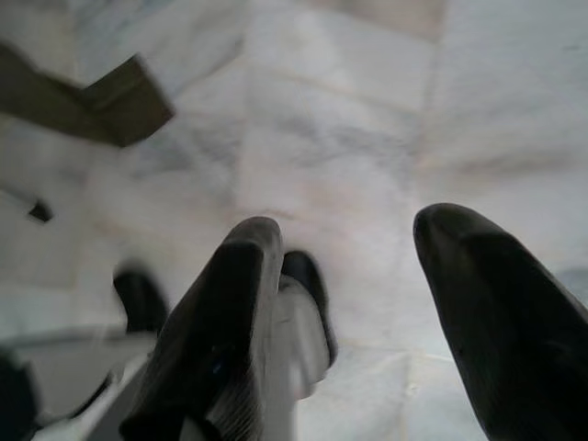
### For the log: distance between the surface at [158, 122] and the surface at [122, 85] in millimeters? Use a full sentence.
As the crow flies, the surface at [158, 122] to the surface at [122, 85] is 84 mm.

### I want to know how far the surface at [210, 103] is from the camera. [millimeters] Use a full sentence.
The distance between the camera and the surface at [210, 103] comes out to 625 mm.

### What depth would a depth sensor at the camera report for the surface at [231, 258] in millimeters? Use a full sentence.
The surface at [231, 258] lies at roughly 71 mm from the camera.

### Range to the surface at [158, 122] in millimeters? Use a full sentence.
The camera sees the surface at [158, 122] at a depth of 624 mm.

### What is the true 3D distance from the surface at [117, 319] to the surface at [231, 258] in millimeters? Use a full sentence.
The distance separating the surface at [117, 319] and the surface at [231, 258] is roughly 677 mm.

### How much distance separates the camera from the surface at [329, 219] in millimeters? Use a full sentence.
The camera sees the surface at [329, 219] at a depth of 616 mm.

